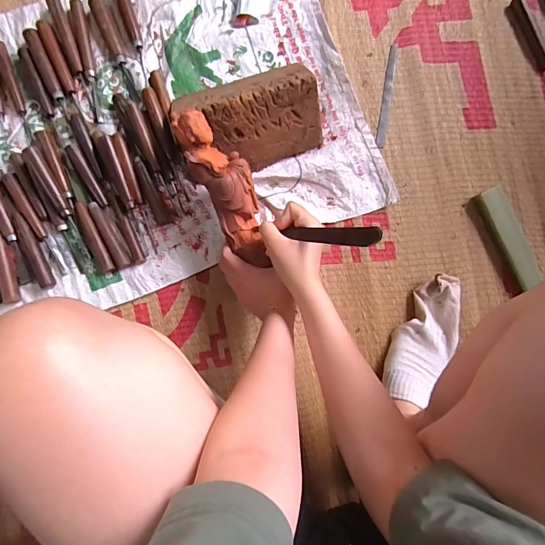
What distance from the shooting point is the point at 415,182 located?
58.3 cm

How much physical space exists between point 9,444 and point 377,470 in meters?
0.28

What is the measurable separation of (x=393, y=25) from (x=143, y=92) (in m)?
0.40

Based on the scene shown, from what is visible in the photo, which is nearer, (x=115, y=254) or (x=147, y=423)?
(x=147, y=423)

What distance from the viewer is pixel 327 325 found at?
0.40m

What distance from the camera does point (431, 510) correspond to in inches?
10.70

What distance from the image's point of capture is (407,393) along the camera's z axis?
534 millimetres

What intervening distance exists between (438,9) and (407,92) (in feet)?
0.46

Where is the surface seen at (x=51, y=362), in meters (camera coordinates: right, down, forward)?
(-0.137, 0.056, 0.233)

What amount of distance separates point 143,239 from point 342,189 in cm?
31.4

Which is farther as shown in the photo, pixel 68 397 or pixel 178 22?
pixel 178 22

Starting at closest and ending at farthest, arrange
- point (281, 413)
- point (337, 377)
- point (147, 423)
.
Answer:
point (147, 423) < point (281, 413) < point (337, 377)

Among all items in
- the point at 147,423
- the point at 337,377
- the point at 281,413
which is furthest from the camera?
the point at 337,377

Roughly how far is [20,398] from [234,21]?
589 millimetres

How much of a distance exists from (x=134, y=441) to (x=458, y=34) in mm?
705

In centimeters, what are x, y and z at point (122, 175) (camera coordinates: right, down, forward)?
(-22.2, -14.4, 55.4)

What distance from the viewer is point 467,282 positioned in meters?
0.59

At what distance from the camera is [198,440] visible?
0.29m

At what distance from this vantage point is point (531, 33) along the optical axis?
0.58 m

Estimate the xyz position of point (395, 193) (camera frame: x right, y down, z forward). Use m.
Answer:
(0.186, -0.120, 0.569)

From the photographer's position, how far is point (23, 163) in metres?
0.56

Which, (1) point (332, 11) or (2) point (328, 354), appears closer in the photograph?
(2) point (328, 354)

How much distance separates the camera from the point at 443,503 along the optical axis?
0.889ft
